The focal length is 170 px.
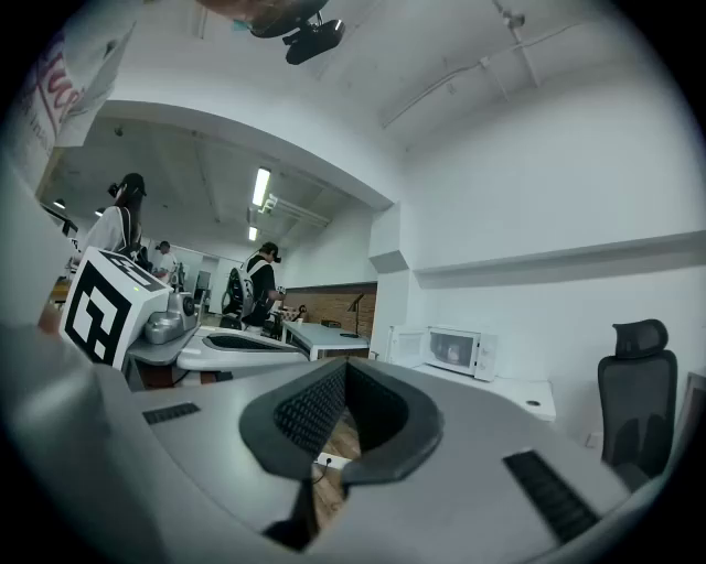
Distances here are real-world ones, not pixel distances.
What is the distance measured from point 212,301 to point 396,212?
18.259 ft

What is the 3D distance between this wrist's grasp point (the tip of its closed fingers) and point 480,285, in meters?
1.386

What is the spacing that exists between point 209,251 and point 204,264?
449 millimetres

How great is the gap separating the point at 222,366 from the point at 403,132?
8.236ft

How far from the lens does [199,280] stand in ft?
13.048

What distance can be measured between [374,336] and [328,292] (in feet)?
5.501

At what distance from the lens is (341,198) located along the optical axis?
3137 mm

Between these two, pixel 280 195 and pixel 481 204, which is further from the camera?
pixel 280 195

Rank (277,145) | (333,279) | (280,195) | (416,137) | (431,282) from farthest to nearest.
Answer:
(280,195)
(333,279)
(416,137)
(431,282)
(277,145)

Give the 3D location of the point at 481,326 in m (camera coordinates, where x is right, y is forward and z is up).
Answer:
(0.941, 1.014, -0.359)

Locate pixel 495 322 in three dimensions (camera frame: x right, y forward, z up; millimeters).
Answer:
(1007, 939, -315)

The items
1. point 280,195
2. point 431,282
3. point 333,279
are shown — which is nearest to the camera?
point 431,282

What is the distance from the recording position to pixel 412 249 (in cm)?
149.1

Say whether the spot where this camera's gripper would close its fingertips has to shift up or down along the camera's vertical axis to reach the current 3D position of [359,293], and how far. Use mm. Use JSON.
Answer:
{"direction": "down", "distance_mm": 176}

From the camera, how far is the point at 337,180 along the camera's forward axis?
137.5 centimetres

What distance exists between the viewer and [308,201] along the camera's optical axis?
11.028ft

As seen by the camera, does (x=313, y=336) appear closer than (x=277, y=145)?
No

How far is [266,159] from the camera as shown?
212.9 centimetres

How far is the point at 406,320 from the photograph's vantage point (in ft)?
4.495

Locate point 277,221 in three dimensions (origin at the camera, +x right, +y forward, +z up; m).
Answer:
(-2.051, 4.231, 1.525)

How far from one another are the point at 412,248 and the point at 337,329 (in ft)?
4.848

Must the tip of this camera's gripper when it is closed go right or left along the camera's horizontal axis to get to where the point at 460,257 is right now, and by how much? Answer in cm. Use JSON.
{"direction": "right", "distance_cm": 81.1}

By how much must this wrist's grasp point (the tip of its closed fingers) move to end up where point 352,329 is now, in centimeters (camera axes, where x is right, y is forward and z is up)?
(0.9, 216.7, -68.3)

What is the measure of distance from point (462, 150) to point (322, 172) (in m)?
1.342

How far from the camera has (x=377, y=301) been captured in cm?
171.0

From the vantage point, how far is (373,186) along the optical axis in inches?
56.53

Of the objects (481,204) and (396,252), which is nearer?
(481,204)
